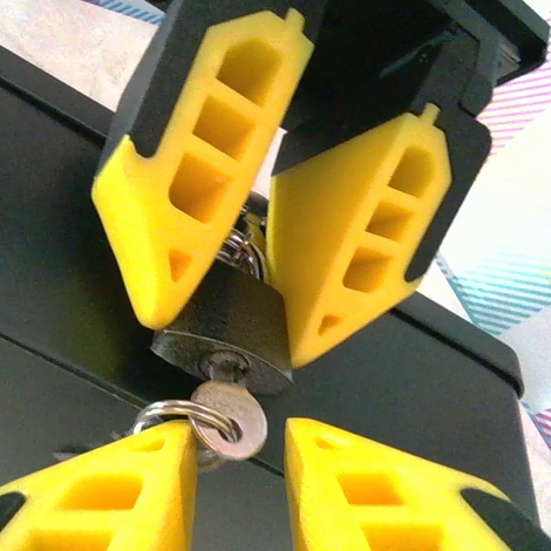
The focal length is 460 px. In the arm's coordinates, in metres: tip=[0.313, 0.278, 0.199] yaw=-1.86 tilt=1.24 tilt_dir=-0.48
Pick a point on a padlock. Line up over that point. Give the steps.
Padlock: pixel (222, 333)
Where the gripper would land: (241, 444)
Error right in the picture ≈ -0.009 m
Error up in the picture ≈ 0.019 m
Picture right, in the arm's axes = (cos(yaw), sin(yaw)) = (cos(-1.86), sin(-1.86)) = (-0.285, -0.958)
Picture up, in the arm's axes = (-sin(yaw), cos(yaw)) = (0.958, -0.285)
Move = error right × picture right + error up × picture up = -0.009 × (-0.285, -0.958) + 0.019 × (0.958, -0.285) = (0.021, 0.003) m
Target = tip + move = (0.313, 0.278) + (0.021, 0.003) = (0.334, 0.281) m
Distance to move = √(0.021² + 0.003²) = 0.021 m
Lined up already (within 0.02 m)? 0.021 ≥ 0.02, so no
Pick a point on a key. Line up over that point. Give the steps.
Key: pixel (233, 415)
Where the gripper would land: (241, 444)
Error right in the picture ≈ -0.002 m
Error up in the picture ≈ 0.005 m
Picture right, in the arm's axes = (cos(yaw), sin(yaw)) = (cos(-1.86), sin(-1.86)) = (-0.285, -0.958)
Picture up, in the arm's axes = (-sin(yaw), cos(yaw)) = (0.958, -0.285)
Move = error right × picture right + error up × picture up = -0.002 × (-0.285, -0.958) + 0.005 × (0.958, -0.285) = (0.005, 0.000) m
Target = tip + move = (0.313, 0.278) + (0.005, 0.000) = (0.318, 0.278) m
Distance to move = √(0.005² + 0.000²) = 0.005 m
Lined up already (within 0.02 m)? 0.005 < 0.02, so yes
